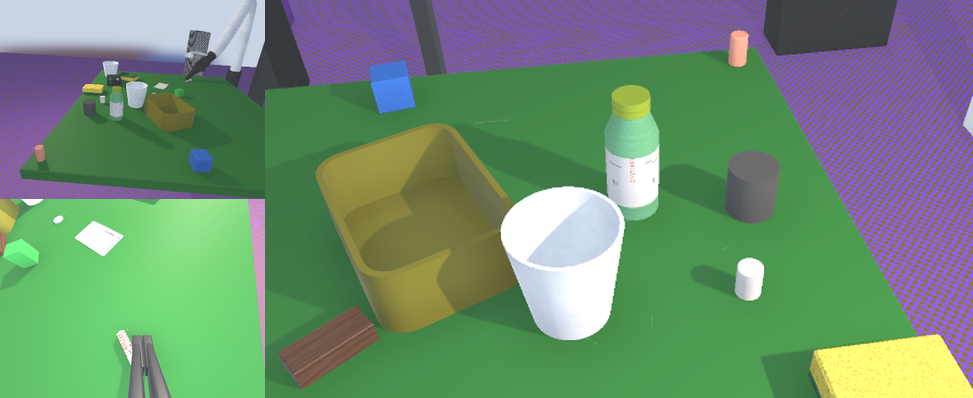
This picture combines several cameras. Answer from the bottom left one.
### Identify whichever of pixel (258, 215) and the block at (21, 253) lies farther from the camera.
Pixel (258, 215)

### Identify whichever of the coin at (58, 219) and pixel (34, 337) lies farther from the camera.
The coin at (58, 219)

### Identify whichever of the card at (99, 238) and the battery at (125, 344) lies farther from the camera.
The card

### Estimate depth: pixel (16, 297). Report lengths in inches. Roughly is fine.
7 inches

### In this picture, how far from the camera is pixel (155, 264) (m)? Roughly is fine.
0.15 metres

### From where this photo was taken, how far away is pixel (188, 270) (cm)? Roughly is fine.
14 centimetres

